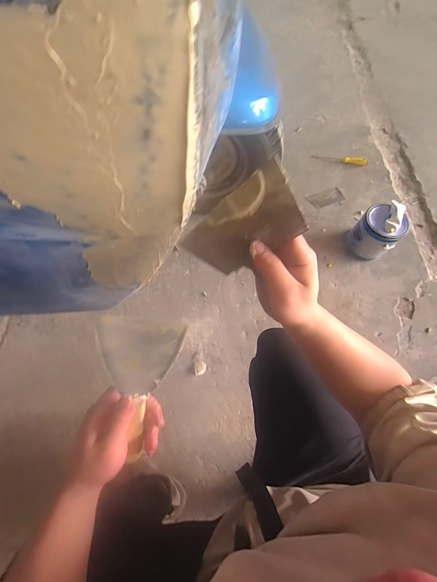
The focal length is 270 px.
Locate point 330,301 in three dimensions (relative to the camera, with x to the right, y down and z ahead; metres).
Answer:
(0.419, 0.041, 1.004)

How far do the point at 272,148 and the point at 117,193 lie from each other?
2.352ft

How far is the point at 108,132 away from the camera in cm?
19.1

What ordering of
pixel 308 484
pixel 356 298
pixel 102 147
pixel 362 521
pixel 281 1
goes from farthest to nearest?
pixel 281 1 > pixel 356 298 > pixel 308 484 > pixel 362 521 > pixel 102 147

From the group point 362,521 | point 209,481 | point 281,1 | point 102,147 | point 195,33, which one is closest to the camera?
point 195,33

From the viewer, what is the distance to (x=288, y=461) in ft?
1.717

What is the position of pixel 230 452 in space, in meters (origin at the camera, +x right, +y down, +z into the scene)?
(0.037, 0.514, 0.849)

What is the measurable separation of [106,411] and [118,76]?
31.0 cm

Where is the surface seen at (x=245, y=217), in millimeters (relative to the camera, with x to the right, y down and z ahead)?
(25, -68, 247)

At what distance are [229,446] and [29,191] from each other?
87.9cm

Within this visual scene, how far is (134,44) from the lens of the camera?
15.0 centimetres

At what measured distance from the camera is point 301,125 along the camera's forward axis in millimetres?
1351

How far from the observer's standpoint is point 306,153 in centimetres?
129.3

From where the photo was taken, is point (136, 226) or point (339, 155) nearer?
point (136, 226)

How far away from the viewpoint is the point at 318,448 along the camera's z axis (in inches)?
19.55

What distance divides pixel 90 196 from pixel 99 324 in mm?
126

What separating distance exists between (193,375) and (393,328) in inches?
29.81

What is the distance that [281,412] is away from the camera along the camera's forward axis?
1.813ft

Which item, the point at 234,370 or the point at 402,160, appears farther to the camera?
the point at 402,160

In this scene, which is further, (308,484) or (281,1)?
(281,1)

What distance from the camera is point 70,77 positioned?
15.6 cm

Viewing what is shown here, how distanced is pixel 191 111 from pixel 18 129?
0.117 m

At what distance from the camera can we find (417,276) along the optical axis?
41.61 inches
